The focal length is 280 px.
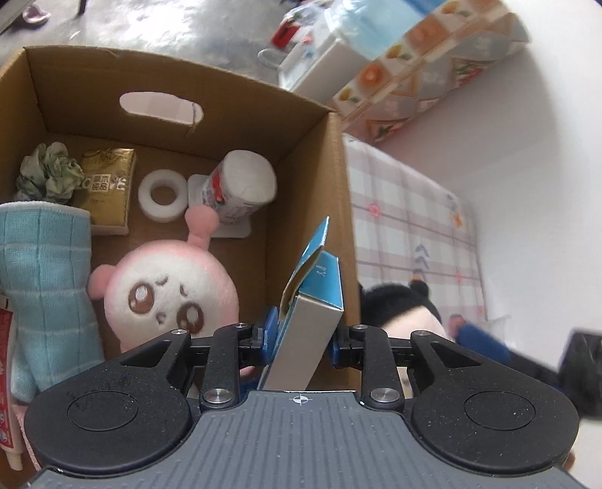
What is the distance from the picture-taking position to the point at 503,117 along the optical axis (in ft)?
1.57

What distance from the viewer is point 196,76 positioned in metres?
0.16

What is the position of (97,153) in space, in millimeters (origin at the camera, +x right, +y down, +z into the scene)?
(-170, -79, 177)

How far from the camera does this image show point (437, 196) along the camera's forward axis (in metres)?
0.47

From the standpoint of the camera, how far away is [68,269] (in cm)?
13.5

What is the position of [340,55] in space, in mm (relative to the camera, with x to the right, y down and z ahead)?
(108, -566, 679)

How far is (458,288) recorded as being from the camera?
0.44 m

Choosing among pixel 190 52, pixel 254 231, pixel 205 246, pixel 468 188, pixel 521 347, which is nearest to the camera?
pixel 205 246

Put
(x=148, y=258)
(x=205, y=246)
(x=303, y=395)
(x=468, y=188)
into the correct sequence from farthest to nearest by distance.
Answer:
(x=468, y=188)
(x=205, y=246)
(x=148, y=258)
(x=303, y=395)

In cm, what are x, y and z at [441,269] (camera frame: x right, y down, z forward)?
(22.6, 3.3, 42.1)

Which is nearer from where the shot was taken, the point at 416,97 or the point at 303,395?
the point at 303,395

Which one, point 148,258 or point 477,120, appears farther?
point 477,120

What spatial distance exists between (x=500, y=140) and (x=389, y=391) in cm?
66.7

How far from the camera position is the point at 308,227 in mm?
206

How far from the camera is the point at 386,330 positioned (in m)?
0.19

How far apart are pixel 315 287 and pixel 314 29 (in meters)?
0.98

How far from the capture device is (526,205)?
1.448ft

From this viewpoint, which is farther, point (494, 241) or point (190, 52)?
point (190, 52)

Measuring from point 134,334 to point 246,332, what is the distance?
0.09 m

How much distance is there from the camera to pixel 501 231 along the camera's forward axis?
1.609 ft

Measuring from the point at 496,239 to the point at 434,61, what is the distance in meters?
0.41

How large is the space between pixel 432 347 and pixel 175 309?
0.13m

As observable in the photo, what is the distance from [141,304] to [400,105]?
67.8 cm
